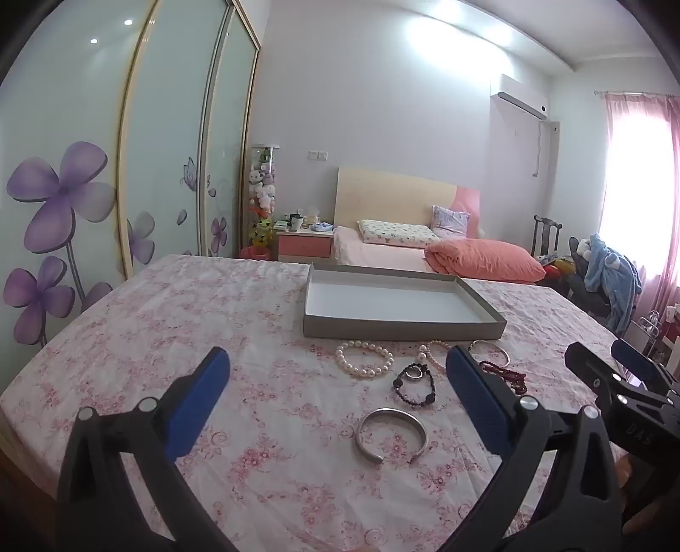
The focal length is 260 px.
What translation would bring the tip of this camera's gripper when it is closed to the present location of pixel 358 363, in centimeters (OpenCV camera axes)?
(2.3, 7.1, 17.6)

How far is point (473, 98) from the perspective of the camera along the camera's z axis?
6.610 feet

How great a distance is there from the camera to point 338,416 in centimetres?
22.8

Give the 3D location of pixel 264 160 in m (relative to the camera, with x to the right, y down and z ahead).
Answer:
(-0.631, -0.992, 2.010)

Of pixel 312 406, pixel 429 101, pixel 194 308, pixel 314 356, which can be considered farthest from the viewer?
pixel 429 101

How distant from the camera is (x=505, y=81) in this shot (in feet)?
5.864

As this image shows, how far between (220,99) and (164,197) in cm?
89.2

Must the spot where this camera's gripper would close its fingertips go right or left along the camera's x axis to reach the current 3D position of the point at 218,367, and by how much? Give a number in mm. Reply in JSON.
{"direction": "left", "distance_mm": 50}

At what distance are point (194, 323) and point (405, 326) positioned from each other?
301 mm

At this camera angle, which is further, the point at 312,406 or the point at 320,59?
the point at 320,59

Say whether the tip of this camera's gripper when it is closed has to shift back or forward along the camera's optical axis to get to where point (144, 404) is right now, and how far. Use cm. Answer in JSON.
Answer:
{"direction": "back", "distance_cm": 7.2}

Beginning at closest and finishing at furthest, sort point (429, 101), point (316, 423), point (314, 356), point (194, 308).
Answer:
1. point (316, 423)
2. point (314, 356)
3. point (194, 308)
4. point (429, 101)

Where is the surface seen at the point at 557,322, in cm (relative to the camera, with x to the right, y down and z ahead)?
(50.7, 10.5, 44.2)

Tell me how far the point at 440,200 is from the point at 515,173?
1.143 metres

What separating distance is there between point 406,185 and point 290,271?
2062 mm

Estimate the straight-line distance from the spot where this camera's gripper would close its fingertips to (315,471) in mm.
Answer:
130

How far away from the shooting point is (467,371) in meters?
0.089

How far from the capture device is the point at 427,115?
6.881 feet

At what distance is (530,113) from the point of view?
201.1cm

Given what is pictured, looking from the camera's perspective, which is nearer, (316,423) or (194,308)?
(316,423)

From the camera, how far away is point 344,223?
7.782 feet

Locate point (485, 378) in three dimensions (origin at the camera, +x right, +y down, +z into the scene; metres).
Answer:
(0.054, 0.037, 0.079)

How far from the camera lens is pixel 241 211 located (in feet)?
7.518

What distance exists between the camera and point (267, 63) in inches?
70.55

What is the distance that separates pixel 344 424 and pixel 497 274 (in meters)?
1.415

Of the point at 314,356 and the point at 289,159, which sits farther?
the point at 289,159

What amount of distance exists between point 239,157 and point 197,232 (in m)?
0.970
